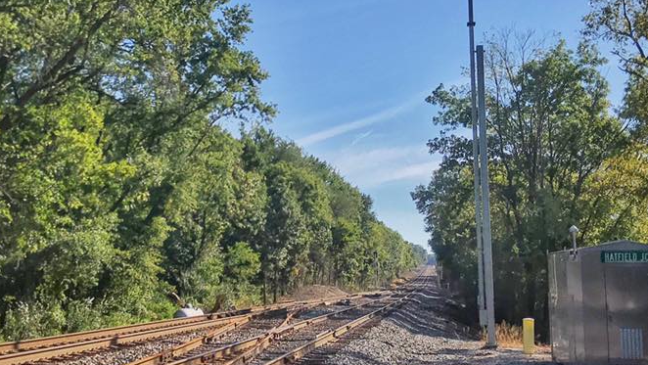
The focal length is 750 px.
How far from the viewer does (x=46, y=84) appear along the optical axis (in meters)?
17.6

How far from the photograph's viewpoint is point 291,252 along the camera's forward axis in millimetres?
55122

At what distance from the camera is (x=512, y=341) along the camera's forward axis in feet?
73.6

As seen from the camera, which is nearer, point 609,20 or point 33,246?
point 609,20

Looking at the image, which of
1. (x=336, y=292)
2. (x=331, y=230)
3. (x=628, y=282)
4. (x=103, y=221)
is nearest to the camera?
(x=628, y=282)

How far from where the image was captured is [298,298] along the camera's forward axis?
52.4 meters

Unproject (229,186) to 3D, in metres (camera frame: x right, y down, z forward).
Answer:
(-4.85, 0.20, 38.25)

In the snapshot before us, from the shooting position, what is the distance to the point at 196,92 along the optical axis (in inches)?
1016

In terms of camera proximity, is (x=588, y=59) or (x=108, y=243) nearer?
(x=108, y=243)

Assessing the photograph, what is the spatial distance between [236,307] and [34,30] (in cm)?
2341

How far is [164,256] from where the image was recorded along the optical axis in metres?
35.0

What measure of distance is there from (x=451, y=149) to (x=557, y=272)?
22944 mm

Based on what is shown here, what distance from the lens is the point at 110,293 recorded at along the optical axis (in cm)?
2705

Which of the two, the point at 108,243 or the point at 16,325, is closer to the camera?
the point at 16,325

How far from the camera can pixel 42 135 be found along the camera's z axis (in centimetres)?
1773

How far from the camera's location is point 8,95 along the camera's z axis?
1703cm

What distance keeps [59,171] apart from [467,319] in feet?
87.5

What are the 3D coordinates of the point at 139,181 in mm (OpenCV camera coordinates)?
(-6353, -30, 25398)

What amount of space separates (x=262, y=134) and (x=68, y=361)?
50.5 metres

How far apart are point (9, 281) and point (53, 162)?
567 centimetres

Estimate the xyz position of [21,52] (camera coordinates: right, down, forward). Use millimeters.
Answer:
(-7134, -3070, 17073)

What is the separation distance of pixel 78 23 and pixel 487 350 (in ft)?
39.7

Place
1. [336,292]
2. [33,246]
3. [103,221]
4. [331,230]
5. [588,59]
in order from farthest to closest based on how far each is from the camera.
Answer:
[331,230] > [336,292] > [588,59] > [103,221] > [33,246]
